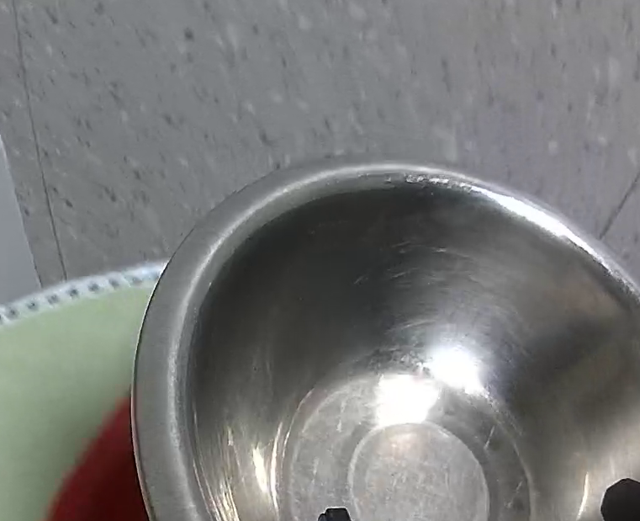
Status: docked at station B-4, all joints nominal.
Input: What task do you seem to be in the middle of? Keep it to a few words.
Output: Possibly reaching for or moving a metal bowl
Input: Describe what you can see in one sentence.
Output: A shiny, empty-looking metal bowl fills much of the view, with a light green surface with a patterned rim and something red at the lower left, a speckled grey floor behind, and dark tips at the bottom edge.
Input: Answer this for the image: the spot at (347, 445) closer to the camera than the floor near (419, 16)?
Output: Yes.
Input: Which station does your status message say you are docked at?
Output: I am docked at station B-4.
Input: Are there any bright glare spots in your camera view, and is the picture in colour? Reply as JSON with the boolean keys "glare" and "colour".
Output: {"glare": true, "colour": true}
